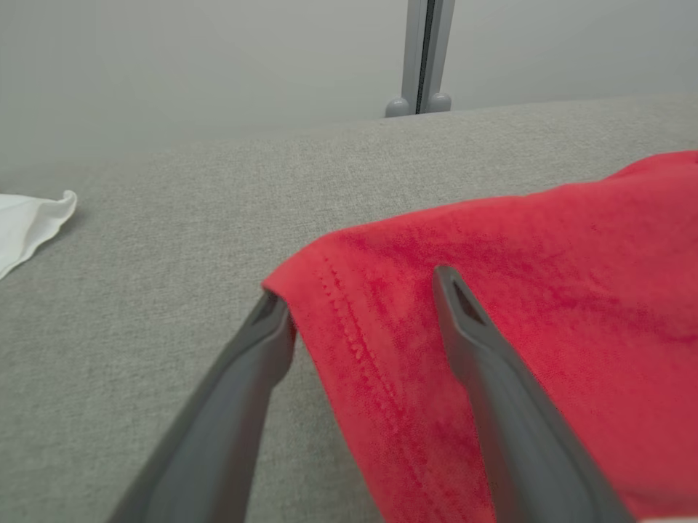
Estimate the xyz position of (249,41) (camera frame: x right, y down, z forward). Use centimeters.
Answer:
(-13.2, -29.1, 46.9)

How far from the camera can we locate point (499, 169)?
22.3 cm

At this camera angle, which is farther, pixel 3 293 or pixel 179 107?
pixel 179 107

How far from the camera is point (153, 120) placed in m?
0.524

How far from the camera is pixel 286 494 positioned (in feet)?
0.388

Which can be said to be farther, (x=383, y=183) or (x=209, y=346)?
(x=383, y=183)

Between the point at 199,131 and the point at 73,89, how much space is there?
0.158 metres

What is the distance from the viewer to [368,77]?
52.9 centimetres

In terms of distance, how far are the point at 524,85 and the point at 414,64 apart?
216 mm

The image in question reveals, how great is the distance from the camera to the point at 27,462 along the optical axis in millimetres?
131

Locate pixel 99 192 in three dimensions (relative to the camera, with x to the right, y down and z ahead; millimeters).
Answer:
(-160, -44, 238)

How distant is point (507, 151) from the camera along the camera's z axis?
0.238 meters

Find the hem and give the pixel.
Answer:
[350,341]

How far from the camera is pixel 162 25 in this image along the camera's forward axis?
0.440m

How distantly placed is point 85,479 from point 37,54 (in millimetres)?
540

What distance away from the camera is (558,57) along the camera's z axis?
21.89 inches

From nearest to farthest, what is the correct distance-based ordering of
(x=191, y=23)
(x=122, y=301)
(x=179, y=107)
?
(x=122, y=301), (x=191, y=23), (x=179, y=107)
